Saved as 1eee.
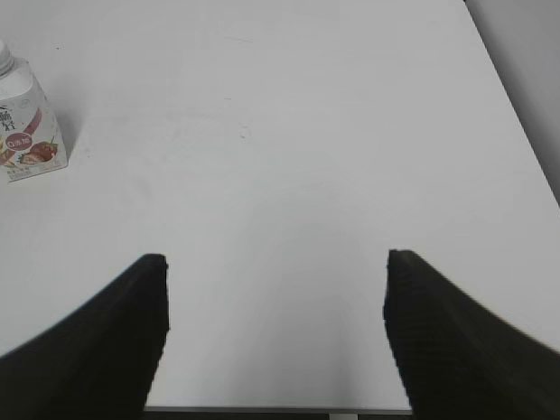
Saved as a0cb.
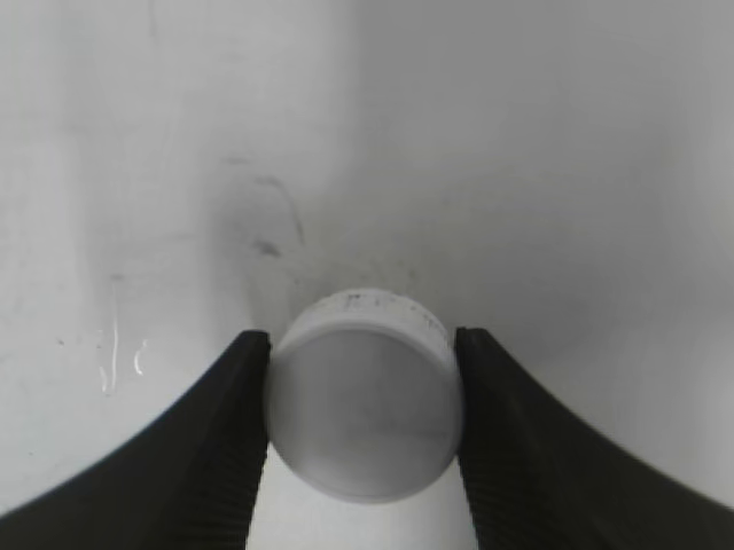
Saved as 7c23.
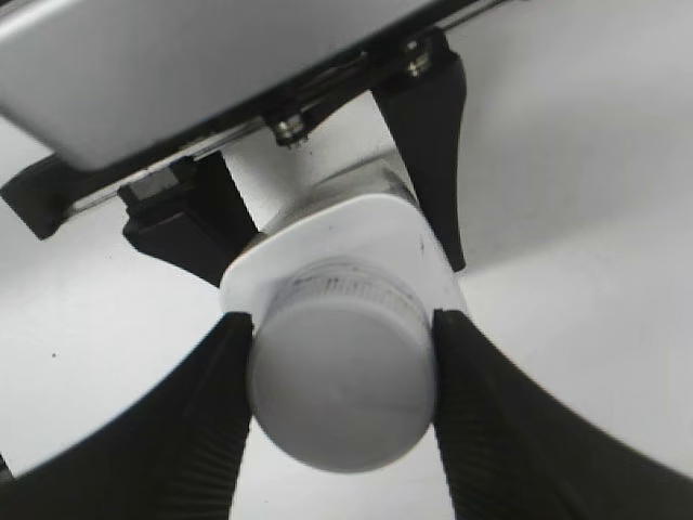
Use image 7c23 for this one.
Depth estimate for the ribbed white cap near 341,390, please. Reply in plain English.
The ribbed white cap near 341,390 is at a depth of 10.0 cm.
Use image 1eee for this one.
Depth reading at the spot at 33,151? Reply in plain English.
The spot at 33,151 has a depth from the camera of 43.5 cm.
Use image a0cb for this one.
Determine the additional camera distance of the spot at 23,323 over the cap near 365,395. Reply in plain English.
The depth offset of the spot at 23,323 relative to the cap near 365,395 is 3.1 cm.
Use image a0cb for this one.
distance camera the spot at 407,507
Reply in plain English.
Along the camera's viewing axis, the spot at 407,507 is 14.0 cm out.
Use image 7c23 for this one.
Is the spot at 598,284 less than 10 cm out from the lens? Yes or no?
no
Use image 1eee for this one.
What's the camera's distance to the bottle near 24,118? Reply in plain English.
Looking through the camera, the bottle near 24,118 is about 41.1 cm away.
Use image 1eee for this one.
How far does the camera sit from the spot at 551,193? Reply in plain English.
From where the picture was taken, the spot at 551,193 is about 45.7 cm away.
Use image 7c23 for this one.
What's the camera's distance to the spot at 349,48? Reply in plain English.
The depth of the spot at 349,48 is 6.6 cm.
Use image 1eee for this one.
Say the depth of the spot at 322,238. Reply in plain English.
The distance between the lens and the spot at 322,238 is 41.7 cm.
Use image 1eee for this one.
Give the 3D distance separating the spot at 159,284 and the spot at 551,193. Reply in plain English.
The actual distance between the spot at 159,284 and the spot at 551,193 is close to 46.5 cm.
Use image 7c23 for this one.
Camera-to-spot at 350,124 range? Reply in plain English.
From where the picture was taken, the spot at 350,124 is about 21.8 cm away.
